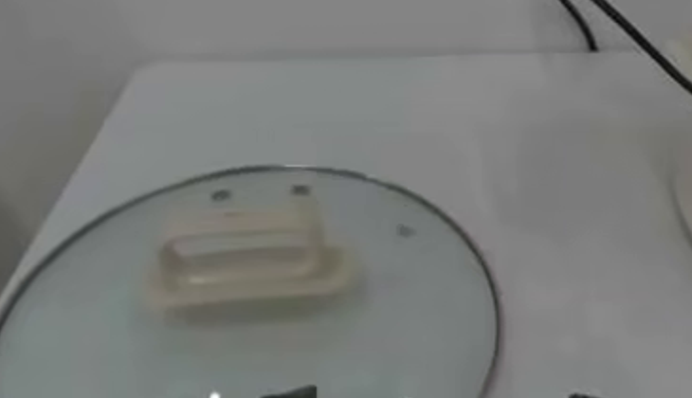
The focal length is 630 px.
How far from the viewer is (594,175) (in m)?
0.46

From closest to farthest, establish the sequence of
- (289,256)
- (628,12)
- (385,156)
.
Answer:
(289,256), (385,156), (628,12)

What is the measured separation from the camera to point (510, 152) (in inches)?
19.23

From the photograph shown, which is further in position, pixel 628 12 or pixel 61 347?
pixel 628 12

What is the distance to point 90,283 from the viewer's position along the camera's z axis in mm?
386

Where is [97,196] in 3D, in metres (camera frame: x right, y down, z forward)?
(-0.177, -0.001, 0.470)

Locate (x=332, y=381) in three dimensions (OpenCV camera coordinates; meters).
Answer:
(-0.006, 0.094, 0.318)

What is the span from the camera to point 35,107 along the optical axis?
67.5 cm

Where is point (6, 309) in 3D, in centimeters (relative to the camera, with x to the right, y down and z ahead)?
(-19.2, 6.4, 37.2)

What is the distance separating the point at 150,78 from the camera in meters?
0.61

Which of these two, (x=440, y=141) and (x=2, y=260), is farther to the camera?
(x=2, y=260)

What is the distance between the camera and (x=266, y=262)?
34.3 cm

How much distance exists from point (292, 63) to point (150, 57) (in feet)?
0.46

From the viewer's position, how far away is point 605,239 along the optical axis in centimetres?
40.3

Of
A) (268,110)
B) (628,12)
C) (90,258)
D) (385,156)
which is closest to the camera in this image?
(90,258)

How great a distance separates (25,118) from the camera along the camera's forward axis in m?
0.68

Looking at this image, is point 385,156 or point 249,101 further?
point 249,101

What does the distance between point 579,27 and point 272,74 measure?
30.7cm

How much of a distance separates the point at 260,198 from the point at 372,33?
25.9 centimetres

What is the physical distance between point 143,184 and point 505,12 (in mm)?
372

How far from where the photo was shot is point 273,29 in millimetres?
623

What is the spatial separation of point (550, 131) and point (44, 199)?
0.56m

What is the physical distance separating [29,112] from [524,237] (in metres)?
0.53
